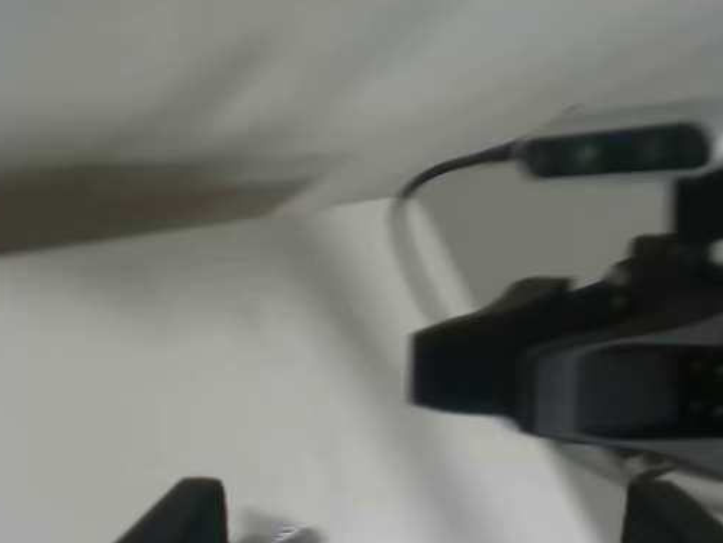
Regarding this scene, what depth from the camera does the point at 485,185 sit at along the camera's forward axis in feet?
2.869

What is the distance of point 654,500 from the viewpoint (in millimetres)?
107

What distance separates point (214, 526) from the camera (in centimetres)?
11.0

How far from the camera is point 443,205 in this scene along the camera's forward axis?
894 millimetres

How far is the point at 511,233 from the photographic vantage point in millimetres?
866

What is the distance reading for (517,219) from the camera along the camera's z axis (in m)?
0.863
